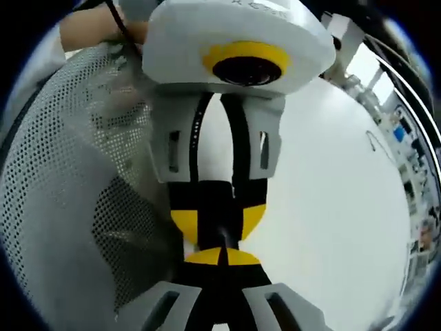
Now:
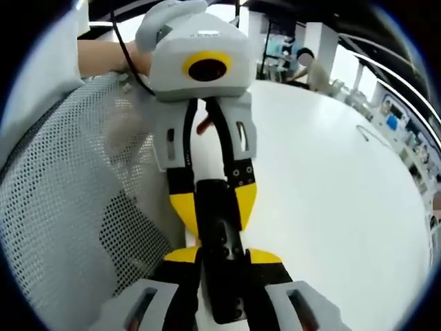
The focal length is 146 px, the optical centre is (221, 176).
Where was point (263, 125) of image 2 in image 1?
hidden
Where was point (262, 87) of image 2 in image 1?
hidden
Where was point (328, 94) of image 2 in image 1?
[341, 86]
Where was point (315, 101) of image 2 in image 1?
[328, 94]
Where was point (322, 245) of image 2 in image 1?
[309, 255]
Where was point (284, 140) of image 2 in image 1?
[293, 134]
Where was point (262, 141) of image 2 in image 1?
hidden
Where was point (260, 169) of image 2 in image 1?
hidden
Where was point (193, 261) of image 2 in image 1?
on the gripper
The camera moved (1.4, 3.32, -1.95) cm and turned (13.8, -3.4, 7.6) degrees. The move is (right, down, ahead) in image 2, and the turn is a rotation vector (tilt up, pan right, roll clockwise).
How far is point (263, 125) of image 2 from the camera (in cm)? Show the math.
In image 1: hidden, so can't triangulate
Depth by eye ≈ 28.7 cm
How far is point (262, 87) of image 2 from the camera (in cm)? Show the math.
In image 1: hidden, so can't triangulate
Depth by eye ≈ 49.9 cm
